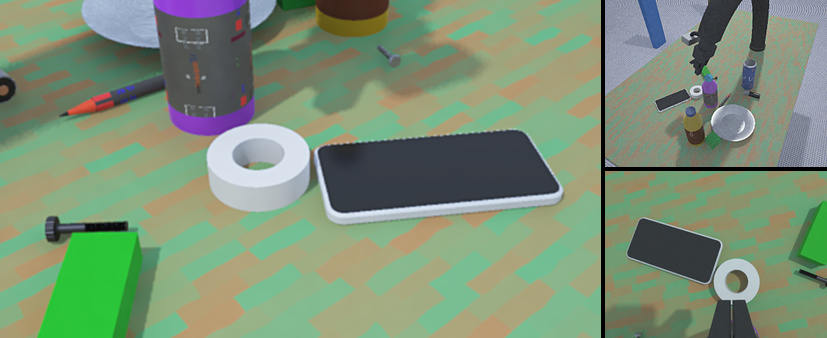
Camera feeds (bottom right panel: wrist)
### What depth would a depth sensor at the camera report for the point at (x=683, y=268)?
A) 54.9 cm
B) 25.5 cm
B

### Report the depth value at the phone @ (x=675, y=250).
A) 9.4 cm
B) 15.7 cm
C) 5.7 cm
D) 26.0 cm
D

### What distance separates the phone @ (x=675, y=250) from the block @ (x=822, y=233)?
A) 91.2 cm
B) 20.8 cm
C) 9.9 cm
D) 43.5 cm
B

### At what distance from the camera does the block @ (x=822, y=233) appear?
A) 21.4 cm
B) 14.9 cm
A

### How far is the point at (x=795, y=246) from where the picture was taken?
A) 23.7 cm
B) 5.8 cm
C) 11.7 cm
A

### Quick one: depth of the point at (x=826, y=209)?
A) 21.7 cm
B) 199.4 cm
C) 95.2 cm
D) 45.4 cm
A

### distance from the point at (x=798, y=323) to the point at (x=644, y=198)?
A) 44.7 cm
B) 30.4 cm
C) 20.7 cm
B

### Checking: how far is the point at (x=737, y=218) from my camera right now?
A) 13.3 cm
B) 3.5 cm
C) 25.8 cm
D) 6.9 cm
C

